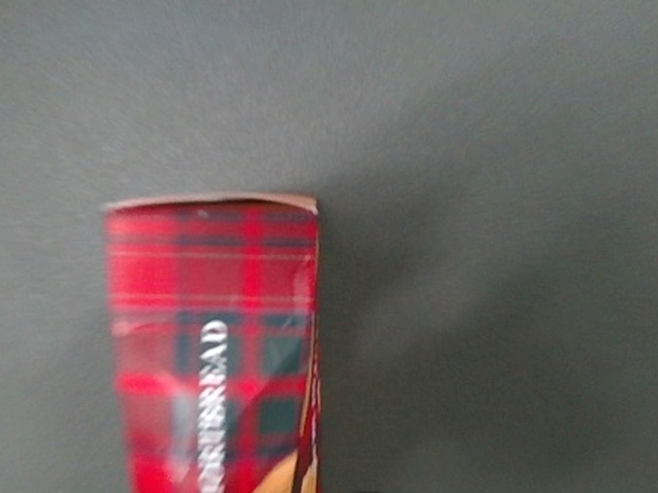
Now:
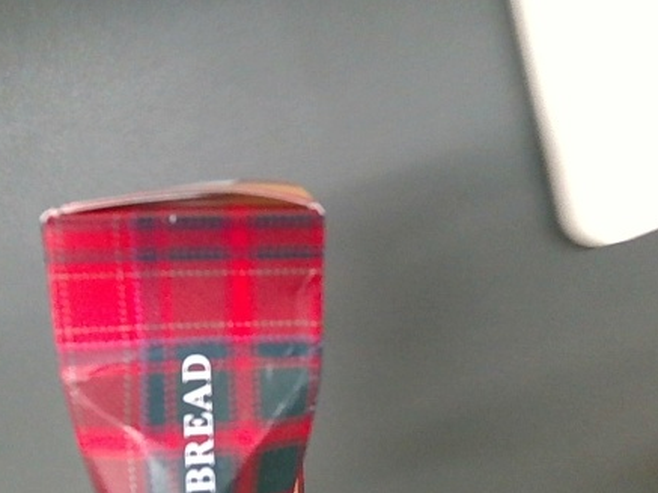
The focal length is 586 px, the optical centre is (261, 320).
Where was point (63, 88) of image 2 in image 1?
[9, 20]
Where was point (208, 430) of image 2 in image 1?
moved
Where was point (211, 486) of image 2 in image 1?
moved
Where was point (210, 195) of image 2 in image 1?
moved
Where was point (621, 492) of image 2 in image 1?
out of view
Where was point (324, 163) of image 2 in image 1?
[563, 39]
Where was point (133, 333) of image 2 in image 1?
moved
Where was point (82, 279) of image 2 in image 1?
moved
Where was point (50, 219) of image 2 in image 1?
moved
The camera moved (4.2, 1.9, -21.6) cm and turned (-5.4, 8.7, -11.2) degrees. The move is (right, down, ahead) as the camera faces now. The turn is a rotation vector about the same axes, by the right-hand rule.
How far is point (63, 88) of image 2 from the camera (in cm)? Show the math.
Same point in image 1: (9, 20)
Lens distortion: small
Corrected for the turn = (9, 20) rotated by (5.4, -8.7, 11.2) degrees = (-44, -140)
Shift in y = -140 − 88 = -228 px
Pixels from centre = -140 − 320 = -460 px
Depth = (focal length × move down − pixels from centre × move ahead) ÷ shift = (586 × 1.9 − (-460) × (-21.6)) ÷ (-228) = (1113.4 − 9936) ÷ (-228) = -8822.6 ÷ (-228) = 38.7 cm
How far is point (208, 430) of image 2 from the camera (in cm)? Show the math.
Same point in image 1: it moved, so can't triangulate
Depth ≈ 8.8 cm
